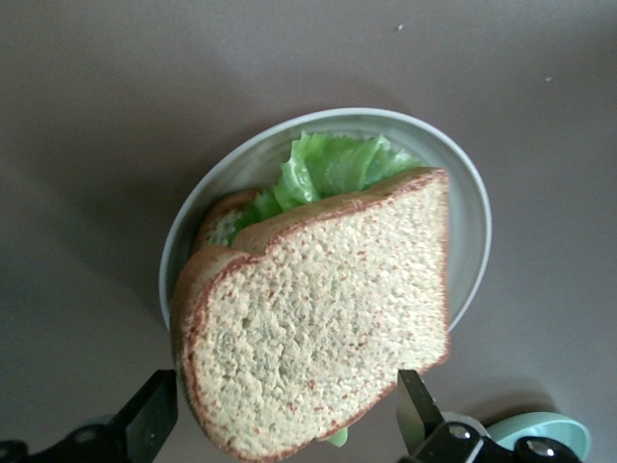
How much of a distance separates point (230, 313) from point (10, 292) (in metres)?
0.15

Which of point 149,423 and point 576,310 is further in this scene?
point 576,310

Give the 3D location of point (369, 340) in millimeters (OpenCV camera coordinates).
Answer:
(26, 48, 170)

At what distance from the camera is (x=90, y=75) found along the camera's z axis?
0.537 feet

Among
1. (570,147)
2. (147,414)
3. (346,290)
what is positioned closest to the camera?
(147,414)

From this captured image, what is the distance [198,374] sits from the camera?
131 millimetres

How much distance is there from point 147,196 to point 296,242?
0.10 metres

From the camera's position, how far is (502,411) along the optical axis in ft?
1.27

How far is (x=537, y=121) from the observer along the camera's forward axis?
0.24 m

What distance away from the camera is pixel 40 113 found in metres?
0.17

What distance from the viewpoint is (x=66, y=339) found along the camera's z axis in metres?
0.22

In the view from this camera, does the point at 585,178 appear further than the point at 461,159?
Yes

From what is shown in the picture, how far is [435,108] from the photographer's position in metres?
0.21

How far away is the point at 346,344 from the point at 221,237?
79mm

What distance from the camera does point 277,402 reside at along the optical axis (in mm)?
152

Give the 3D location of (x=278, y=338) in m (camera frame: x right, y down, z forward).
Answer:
(-0.013, 0.040, 0.146)

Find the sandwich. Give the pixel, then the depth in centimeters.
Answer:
[319, 319], 15.4 centimeters

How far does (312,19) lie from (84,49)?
0.337 feet
